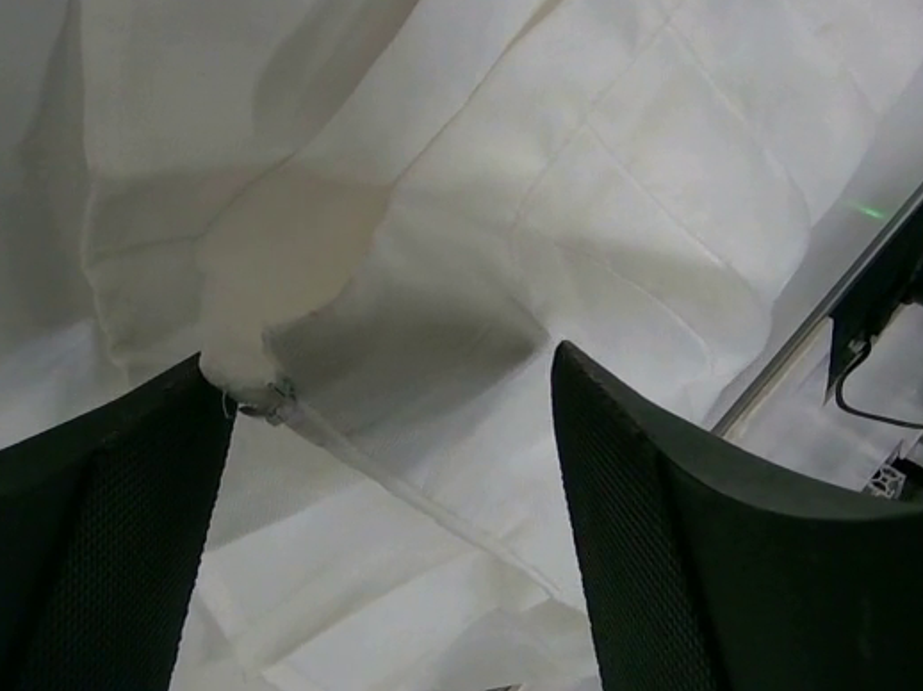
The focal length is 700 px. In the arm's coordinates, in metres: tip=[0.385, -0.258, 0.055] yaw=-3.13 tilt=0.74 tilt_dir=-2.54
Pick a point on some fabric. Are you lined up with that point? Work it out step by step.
Fabric: pixel (396, 157)
Where the gripper would land if lowered vertically: (375, 337)
Error right in the image ≈ 0.026 m
Error up in the image ≈ 0.028 m
Image right, in the arm's axes = (cos(yaw), sin(yaw)) = (cos(-3.13), sin(-3.13)) = (-1.000, -0.012)
Image up, in the arm's axes = (-sin(yaw), cos(yaw)) = (0.012, -1.000)
Move = error right * image right + error up * image up = 0.026 * (-1.000, -0.012) + 0.028 * (0.012, -1.000) = (-0.026, -0.028) m
New position = tip + move = (0.385, -0.258) + (-0.026, -0.028) = (0.359, -0.286) m
Distance to move = sqrt((-0.026)^2 + (-0.028)^2) = 0.038 m
Lined up (within 0.02 m)? 0.038 >= 0.02, so no
